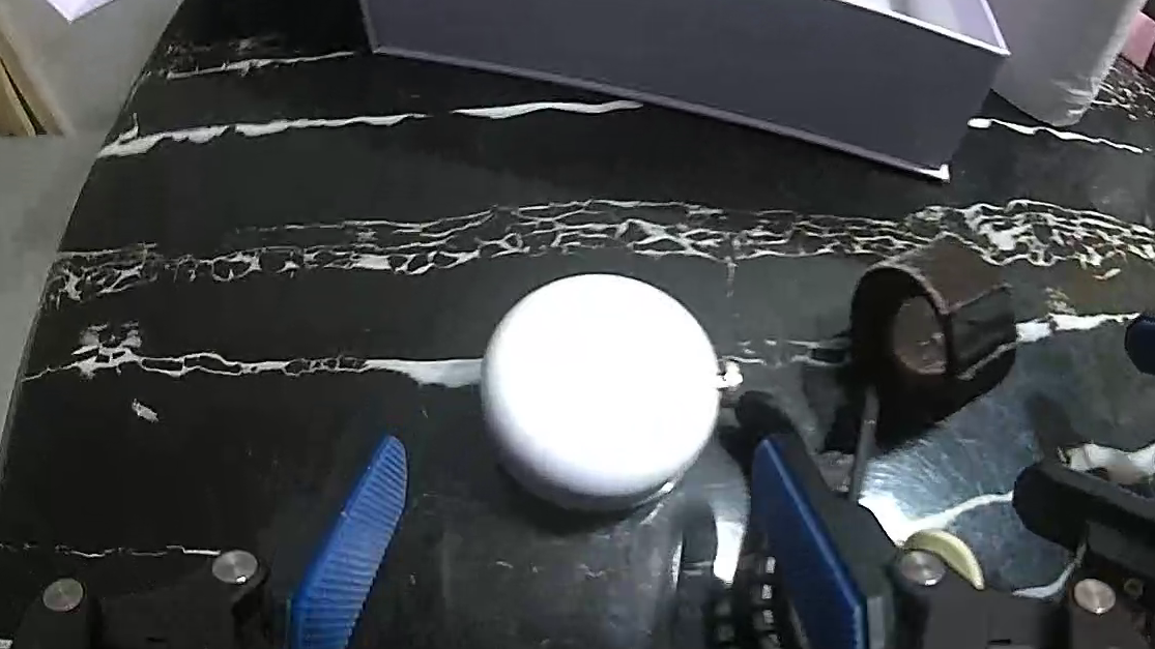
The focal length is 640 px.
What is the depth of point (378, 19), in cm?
22.0
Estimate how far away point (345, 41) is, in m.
0.236
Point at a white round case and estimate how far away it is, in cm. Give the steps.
Pixel: (599, 389)
Edge pixels: (559, 279), (644, 503)
Apparent span = √((644 - 559)² + (503 - 279)²) = 240 px
Real span ≈ 5.2 cm
Distance = focal length · real span / apparent span = 640 · 5.2 / 240 = 13.9 cm
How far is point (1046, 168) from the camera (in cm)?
22.9
